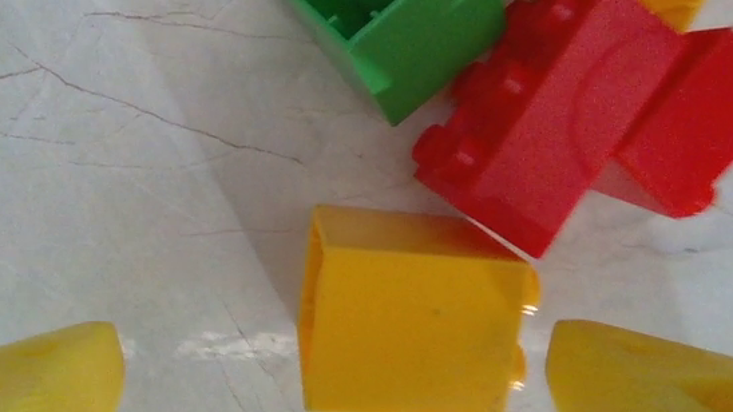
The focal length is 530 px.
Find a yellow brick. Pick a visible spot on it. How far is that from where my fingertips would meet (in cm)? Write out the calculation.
Where the fingertips would meet: at (333, 350), depth ≈ 9.3 cm
Yellow brick: at (411, 331), depth ≈ 9.3 cm
Ahead = object depth - fingertip depth = 9.3 - 9.3 = 0.0 cm
Right of the fingertips ≈ 1.4 cm
Down from the fingertips ≈ -0.3 cm
Straight-line distance = sqrt(ahead^2 + right^2 + down^2) = sqrt(0.0^2 + 1.4^2 + (-0.3)^2) = 1.4 cm
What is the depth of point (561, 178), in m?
0.09
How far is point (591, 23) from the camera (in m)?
0.09
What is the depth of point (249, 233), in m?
0.12
